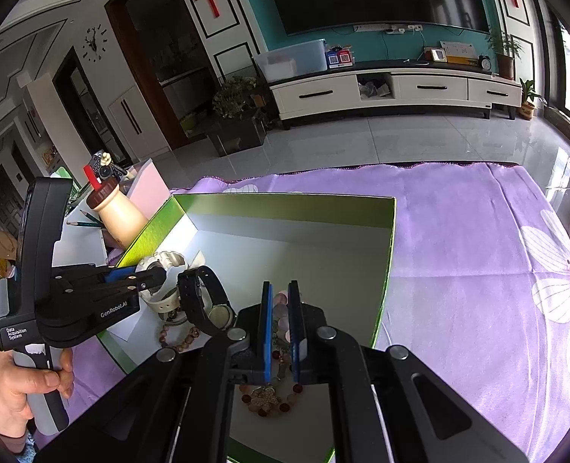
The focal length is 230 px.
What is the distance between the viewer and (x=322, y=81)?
4.314 feet

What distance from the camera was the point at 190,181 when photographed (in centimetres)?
159.7

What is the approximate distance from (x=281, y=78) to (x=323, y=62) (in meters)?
0.313

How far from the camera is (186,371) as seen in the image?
6.3cm

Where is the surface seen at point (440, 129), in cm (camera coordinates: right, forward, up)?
(101.0, 115.8, 65.4)

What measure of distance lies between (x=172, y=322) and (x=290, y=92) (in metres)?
1.613

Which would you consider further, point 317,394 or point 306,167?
point 306,167

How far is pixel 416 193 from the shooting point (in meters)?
0.267

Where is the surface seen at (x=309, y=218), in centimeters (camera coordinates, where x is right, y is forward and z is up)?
(2.4, 22.5, 1.2)

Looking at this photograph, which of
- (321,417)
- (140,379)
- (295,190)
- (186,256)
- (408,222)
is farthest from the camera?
(295,190)

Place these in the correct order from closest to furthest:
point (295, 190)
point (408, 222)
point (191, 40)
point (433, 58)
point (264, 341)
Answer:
1. point (264, 341)
2. point (408, 222)
3. point (295, 190)
4. point (433, 58)
5. point (191, 40)

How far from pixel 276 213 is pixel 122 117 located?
3022 millimetres

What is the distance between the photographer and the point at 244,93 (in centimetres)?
156.8

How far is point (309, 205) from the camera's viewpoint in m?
0.212

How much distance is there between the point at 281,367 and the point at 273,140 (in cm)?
165.1

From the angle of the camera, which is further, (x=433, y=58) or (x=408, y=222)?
(x=433, y=58)

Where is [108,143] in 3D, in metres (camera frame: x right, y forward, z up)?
(-2.753, 2.679, 1.372)

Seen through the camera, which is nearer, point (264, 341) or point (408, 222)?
point (264, 341)

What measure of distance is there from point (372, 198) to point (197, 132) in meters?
2.900

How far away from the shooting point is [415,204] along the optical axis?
10.02 inches

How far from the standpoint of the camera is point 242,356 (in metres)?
0.072

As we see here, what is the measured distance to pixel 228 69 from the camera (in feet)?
5.205

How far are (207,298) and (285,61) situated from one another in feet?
5.307
